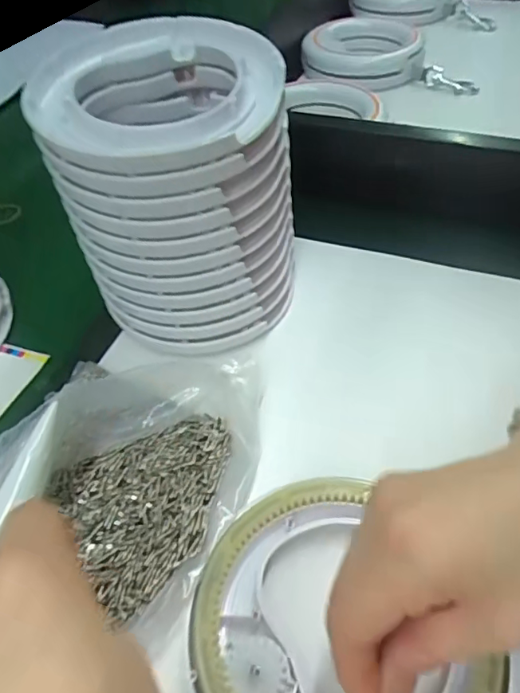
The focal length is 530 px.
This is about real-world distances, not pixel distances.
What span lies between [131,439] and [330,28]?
0.535 metres

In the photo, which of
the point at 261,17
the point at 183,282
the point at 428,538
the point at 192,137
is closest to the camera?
the point at 428,538

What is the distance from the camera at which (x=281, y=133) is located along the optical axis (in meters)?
0.293

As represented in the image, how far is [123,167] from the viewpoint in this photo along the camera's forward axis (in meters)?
0.246

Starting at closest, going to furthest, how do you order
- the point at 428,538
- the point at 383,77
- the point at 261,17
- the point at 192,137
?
1. the point at 428,538
2. the point at 192,137
3. the point at 383,77
4. the point at 261,17

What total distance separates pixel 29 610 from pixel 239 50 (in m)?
0.289

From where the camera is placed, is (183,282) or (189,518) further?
(183,282)

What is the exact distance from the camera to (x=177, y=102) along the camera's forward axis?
31.7cm

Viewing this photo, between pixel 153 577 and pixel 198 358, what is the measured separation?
14.0cm

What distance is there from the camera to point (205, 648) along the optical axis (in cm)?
21.5

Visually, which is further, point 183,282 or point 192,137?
point 183,282

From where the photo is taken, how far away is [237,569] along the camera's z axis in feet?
0.788

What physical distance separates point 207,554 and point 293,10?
84.4 cm

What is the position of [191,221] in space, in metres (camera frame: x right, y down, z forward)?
(-0.035, -0.064, 0.271)

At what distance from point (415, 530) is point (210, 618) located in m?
0.108

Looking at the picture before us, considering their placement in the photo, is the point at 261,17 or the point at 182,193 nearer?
the point at 182,193

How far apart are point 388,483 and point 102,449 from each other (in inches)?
6.41

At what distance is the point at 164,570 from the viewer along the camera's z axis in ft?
0.804

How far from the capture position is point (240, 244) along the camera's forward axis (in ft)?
0.967

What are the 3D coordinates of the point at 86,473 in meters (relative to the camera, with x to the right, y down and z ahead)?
(-0.093, 0.068, 0.283)

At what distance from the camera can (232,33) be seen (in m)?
0.304

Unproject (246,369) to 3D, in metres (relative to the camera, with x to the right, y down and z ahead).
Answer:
(-0.008, 0.014, 0.308)

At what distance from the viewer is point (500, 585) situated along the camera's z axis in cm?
16.3
